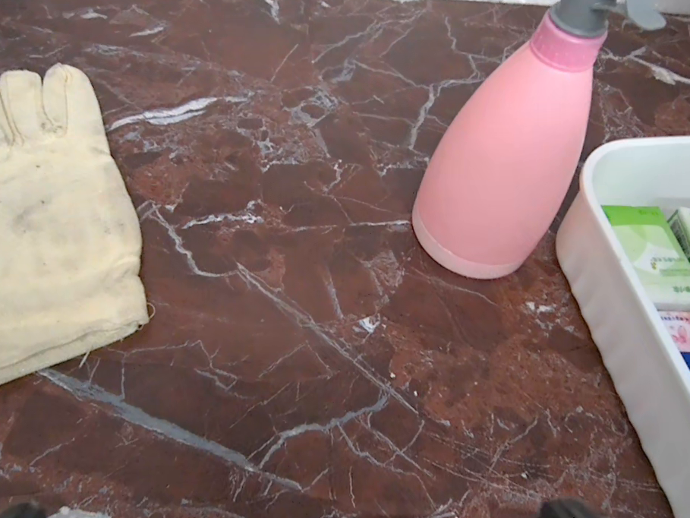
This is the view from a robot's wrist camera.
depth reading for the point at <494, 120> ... 28 centimetres.
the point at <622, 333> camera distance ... 30 centimetres.
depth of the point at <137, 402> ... 27 centimetres.
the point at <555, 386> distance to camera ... 32 centimetres.
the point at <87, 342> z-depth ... 28 centimetres.
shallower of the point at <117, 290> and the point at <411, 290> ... The point at <117, 290>.
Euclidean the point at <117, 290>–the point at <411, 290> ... 18 centimetres.
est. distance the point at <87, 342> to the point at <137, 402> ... 4 centimetres.
